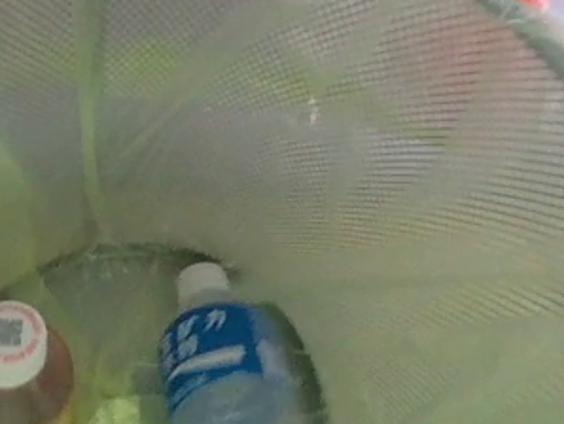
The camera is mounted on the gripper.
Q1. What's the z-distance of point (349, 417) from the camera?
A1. About 38.3 cm from the camera.

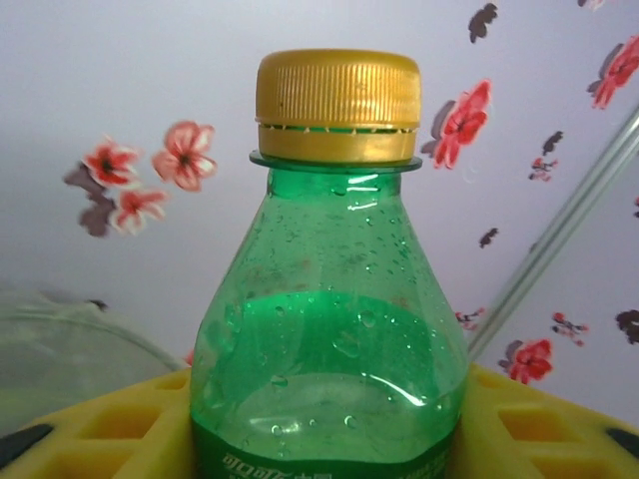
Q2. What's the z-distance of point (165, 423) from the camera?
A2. About 6.8 cm from the camera.

